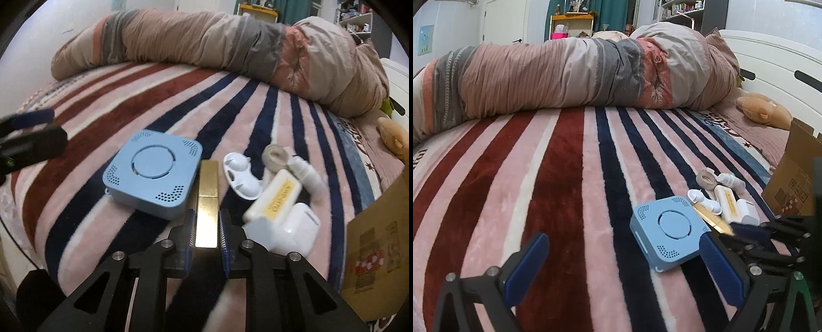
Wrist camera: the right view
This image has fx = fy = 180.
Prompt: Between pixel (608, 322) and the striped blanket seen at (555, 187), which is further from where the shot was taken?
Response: the striped blanket seen at (555, 187)

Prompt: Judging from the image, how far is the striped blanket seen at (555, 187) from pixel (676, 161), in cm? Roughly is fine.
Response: 23cm

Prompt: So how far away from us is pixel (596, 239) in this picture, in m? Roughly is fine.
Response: 0.19m

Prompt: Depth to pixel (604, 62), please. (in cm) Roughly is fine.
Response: 47cm

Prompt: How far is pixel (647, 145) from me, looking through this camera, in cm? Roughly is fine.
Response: 39cm

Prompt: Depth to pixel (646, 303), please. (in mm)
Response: 131mm

